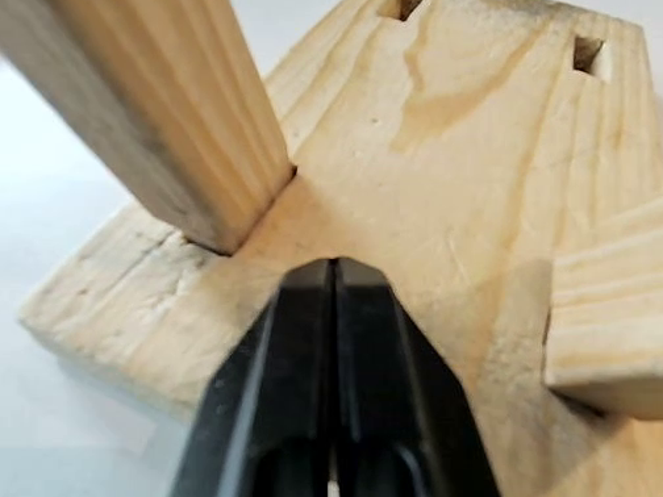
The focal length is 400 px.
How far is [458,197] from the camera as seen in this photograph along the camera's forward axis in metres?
0.122

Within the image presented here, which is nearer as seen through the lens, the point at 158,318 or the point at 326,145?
the point at 158,318

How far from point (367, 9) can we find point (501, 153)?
0.098 meters

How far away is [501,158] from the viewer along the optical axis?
5.26 inches

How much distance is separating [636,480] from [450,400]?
0.053 metres

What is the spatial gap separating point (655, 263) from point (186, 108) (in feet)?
0.322

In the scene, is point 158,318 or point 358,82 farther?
point 358,82

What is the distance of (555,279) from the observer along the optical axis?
105mm

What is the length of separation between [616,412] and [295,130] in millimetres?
114

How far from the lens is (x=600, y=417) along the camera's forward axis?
87mm

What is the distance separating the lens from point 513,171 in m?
0.130

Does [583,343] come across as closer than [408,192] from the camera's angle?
Yes

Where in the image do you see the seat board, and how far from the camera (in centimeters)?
[486,120], 14.4 centimeters

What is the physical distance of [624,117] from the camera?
15.3 cm

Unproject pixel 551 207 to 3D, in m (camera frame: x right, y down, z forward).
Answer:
(0.066, -0.012, 0.123)

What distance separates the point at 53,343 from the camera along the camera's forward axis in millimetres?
86

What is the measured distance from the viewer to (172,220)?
97 millimetres

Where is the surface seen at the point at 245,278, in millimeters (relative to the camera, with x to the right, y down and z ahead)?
(-22, 8, 100)
